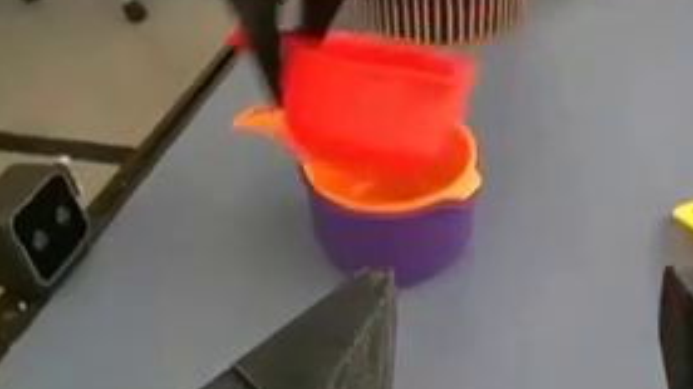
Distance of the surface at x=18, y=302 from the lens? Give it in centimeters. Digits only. 40.4
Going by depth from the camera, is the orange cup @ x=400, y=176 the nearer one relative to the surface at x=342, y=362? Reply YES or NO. NO.
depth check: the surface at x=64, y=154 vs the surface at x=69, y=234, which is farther surface at x=64, y=154
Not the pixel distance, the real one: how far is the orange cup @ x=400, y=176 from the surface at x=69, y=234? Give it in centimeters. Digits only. 16.6
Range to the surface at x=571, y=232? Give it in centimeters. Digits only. 40.1
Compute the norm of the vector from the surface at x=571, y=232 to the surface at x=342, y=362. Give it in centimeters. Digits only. 34.3
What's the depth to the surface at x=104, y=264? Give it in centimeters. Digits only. 42.1
